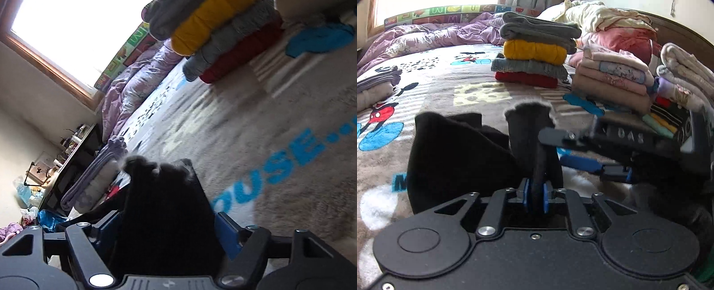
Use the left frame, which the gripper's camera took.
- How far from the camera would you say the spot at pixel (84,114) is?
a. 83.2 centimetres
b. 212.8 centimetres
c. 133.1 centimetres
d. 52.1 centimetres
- b
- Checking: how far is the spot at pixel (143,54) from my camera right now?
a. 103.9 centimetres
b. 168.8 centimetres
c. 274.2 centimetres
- b
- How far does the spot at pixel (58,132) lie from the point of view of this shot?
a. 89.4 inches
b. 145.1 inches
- a
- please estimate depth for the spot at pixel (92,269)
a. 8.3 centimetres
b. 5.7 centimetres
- b
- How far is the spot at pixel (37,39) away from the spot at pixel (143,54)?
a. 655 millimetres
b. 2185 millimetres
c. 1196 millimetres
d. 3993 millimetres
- c
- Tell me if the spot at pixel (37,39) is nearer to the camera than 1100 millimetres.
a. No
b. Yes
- a
